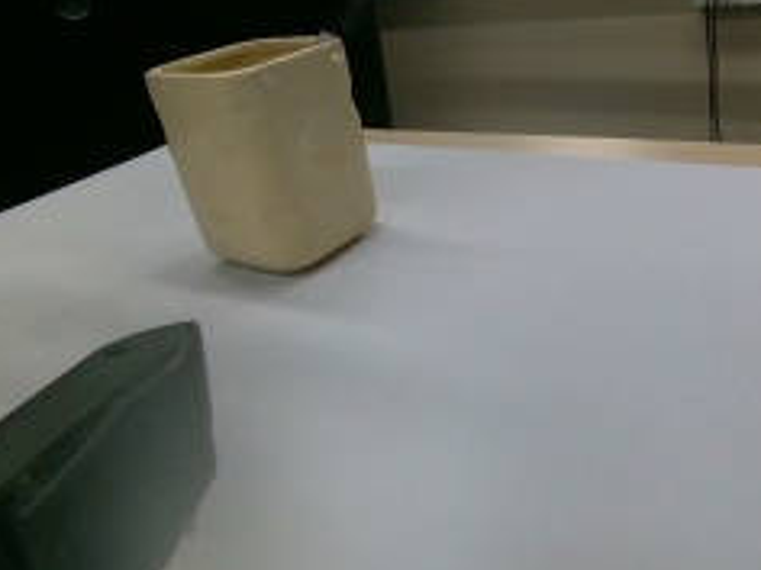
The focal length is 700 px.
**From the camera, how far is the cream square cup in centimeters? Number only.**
32.5

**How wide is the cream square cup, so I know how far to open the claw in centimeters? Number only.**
9.8

